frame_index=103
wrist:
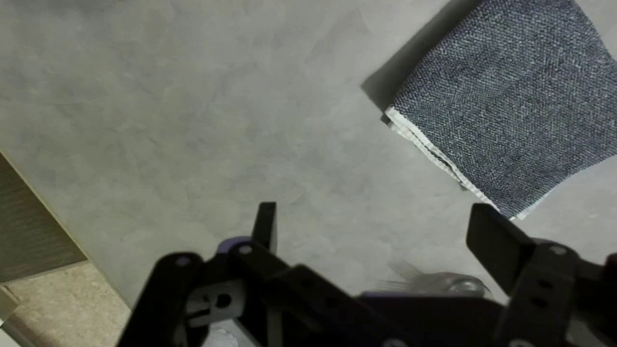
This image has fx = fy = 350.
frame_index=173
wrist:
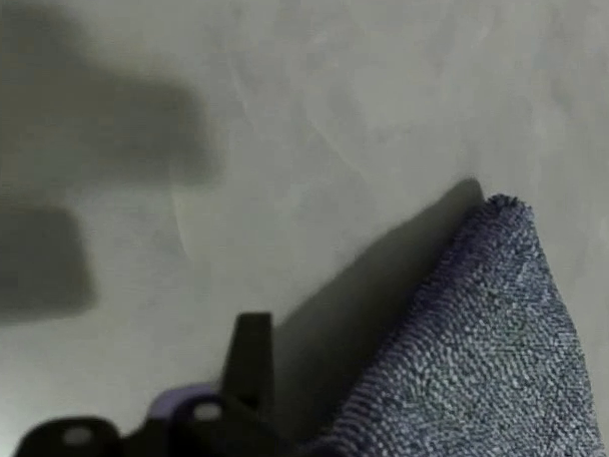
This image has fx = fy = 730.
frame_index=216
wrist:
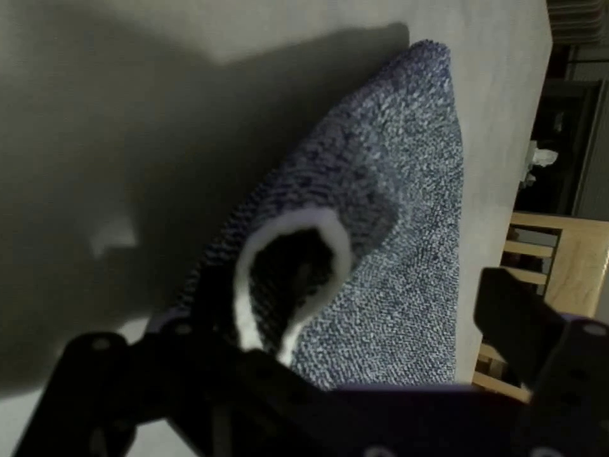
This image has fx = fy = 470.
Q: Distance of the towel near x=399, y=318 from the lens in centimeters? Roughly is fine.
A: 26
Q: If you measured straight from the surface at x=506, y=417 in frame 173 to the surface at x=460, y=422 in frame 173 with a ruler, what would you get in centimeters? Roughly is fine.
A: 3
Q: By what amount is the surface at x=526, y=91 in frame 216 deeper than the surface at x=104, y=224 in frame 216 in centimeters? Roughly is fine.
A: 51
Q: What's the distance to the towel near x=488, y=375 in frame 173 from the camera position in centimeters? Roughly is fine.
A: 26
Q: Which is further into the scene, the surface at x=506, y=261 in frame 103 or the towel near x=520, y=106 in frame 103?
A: towel near x=520, y=106 in frame 103
